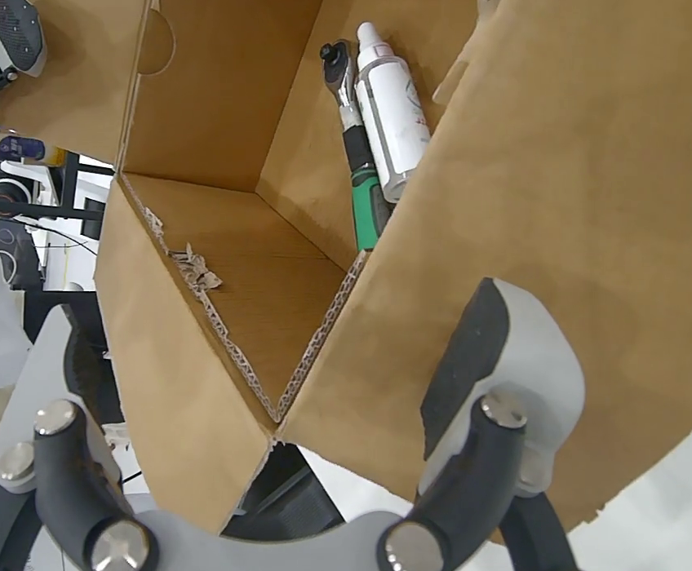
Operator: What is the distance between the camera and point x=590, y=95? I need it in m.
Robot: ~0.100 meters
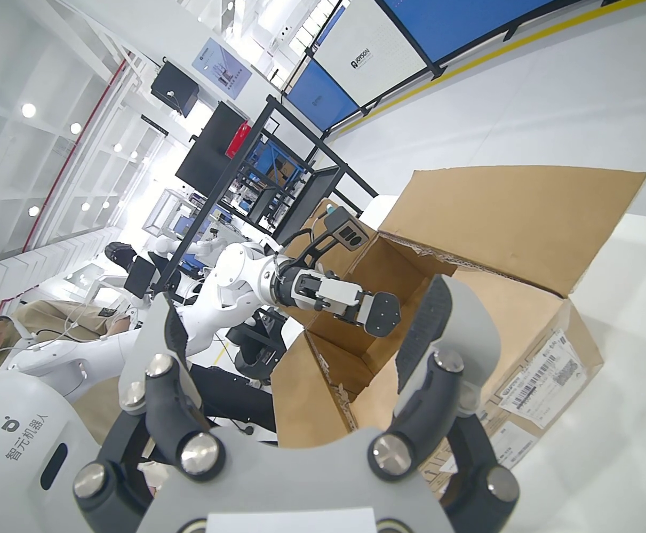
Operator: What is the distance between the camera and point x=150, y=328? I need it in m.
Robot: ~0.090 meters
